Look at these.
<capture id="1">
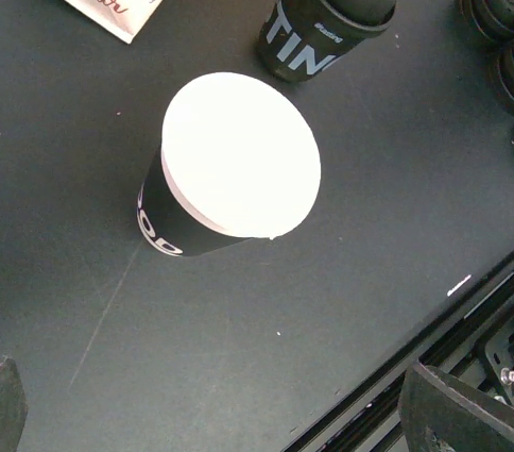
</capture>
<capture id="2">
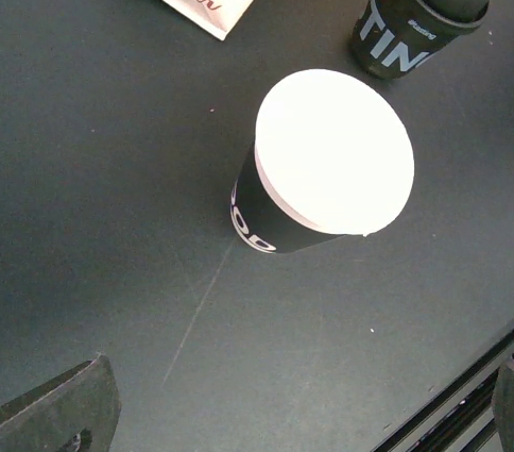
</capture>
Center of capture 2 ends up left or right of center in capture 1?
left
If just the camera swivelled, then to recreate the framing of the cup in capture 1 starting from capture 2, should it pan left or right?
right
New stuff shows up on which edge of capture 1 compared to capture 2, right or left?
right
